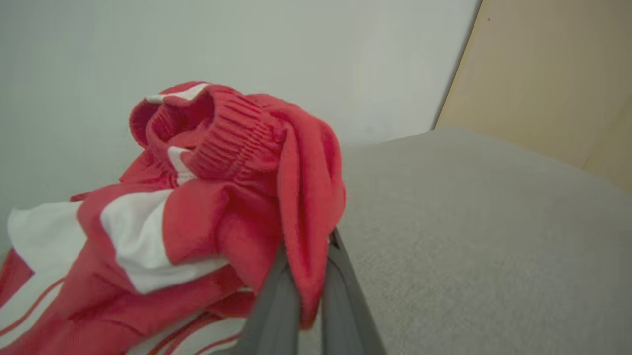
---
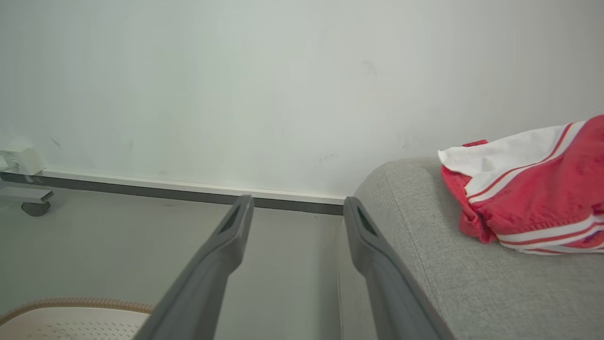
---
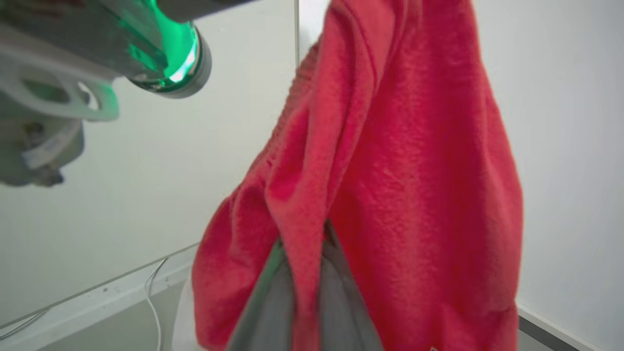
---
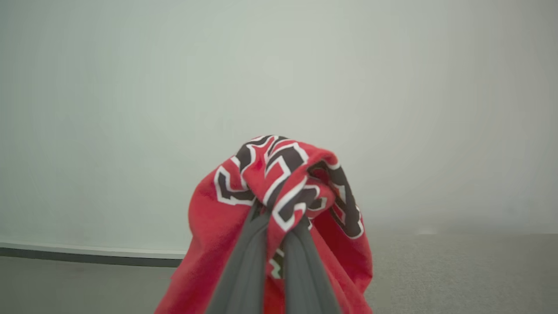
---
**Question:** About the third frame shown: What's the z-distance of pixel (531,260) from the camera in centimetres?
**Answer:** From where the picture was taken, pixel (531,260) is about 53.9 cm away.

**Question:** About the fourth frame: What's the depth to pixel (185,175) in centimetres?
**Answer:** The camera sees pixel (185,175) at a depth of 56.4 cm.

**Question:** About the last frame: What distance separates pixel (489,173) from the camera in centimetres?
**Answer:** In camera coordinates, pixel (489,173) has a depth of 59.8 cm.

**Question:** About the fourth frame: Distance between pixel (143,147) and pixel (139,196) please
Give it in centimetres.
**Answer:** The real-world distance between pixel (143,147) and pixel (139,196) is approximately 14.8 cm.

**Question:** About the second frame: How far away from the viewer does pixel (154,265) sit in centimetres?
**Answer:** Measured from the camera, pixel (154,265) is 55.9 cm away.

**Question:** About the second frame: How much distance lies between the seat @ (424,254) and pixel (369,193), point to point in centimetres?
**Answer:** A string stretched from the seat @ (424,254) to pixel (369,193) would measure 14.3 cm.

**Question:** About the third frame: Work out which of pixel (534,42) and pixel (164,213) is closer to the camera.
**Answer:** Of the two, pixel (534,42) and pixel (164,213), the one nearest the camera is pixel (534,42).

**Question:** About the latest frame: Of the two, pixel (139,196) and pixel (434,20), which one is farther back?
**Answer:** Of pixel (139,196) and pixel (434,20), the more distant from the viewpoint is pixel (139,196).

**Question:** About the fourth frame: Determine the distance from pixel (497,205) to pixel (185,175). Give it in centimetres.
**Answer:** The 3D distance between pixel (497,205) and pixel (185,175) comes to 97.1 cm.

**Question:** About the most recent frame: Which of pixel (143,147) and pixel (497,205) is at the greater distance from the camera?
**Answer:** Of pixel (143,147) and pixel (497,205), the one sitting further away is pixel (497,205).

